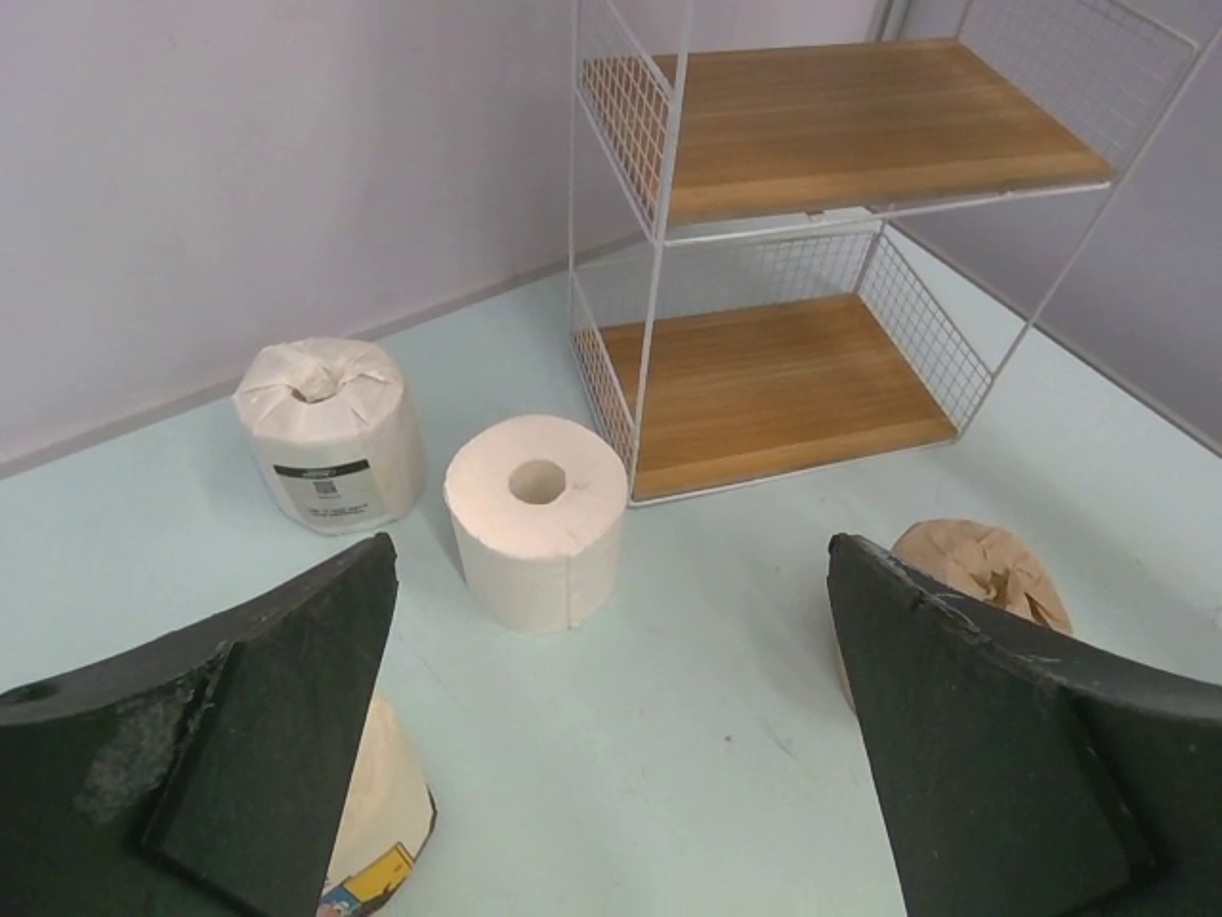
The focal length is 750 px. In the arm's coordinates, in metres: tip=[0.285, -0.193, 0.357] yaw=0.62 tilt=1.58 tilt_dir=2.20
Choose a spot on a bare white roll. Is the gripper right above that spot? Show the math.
Bare white roll: pixel (537, 488)
Going straight down, the gripper lands at: (582, 895)
Error right in the image ≈ -0.036 m
Error up in the image ≈ 0.216 m
Image right, in the arm's axes = (cos(yaw), sin(yaw)) = (cos(0.62), sin(0.62)) = (0.814, 0.581)
Image up, in the arm's axes = (-sin(yaw), cos(yaw)) = (-0.581, 0.814)
Move = error right * image right + error up * image up = -0.036 * (0.814, 0.581) + 0.216 * (-0.581, 0.814) = (-0.155, 0.155) m
Goal = tip + move = (0.285, -0.193) + (-0.155, 0.155) = (0.130, -0.038) m
Distance to move = sqrt((-0.155)^2 + 0.155^2) = 0.219 m
Lined up (within 0.02 m)? 0.219 >= 0.02, so no
